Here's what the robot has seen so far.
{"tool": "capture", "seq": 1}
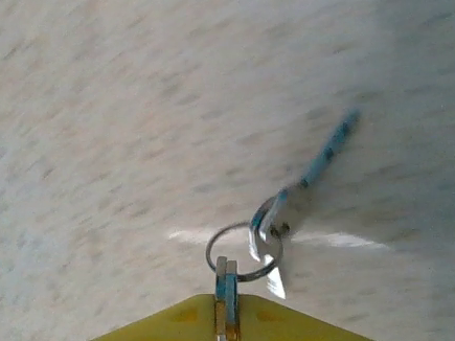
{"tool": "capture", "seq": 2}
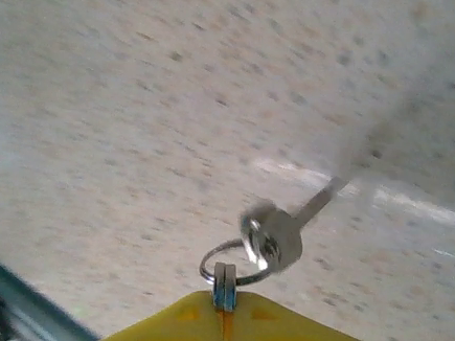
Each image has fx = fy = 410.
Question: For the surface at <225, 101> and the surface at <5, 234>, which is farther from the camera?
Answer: The surface at <5, 234>

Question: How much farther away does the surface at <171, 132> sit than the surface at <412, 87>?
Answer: 5.8 centimeters

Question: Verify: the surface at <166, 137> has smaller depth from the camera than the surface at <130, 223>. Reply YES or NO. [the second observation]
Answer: YES

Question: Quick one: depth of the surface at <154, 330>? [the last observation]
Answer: 7.3 centimeters

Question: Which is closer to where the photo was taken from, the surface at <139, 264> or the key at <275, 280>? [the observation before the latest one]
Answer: The key at <275, 280>

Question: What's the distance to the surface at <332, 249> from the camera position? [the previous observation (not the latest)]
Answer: 11.2 centimeters

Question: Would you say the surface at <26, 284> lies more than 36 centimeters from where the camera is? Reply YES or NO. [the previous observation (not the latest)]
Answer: NO

